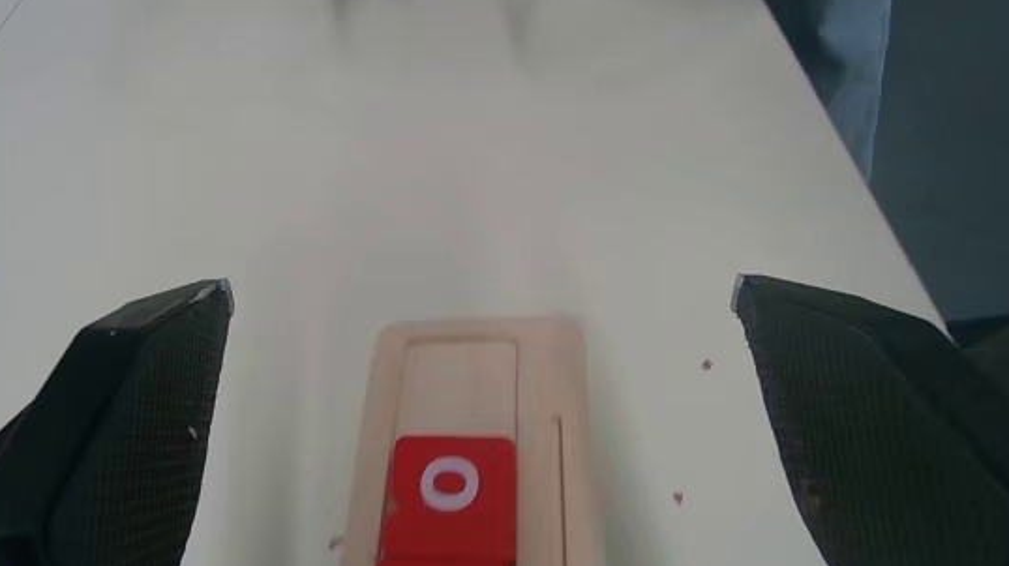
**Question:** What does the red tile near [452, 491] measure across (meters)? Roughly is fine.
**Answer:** Approx. 0.03 meters.

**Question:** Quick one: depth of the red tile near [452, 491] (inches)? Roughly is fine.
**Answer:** Approx. 6 inches.

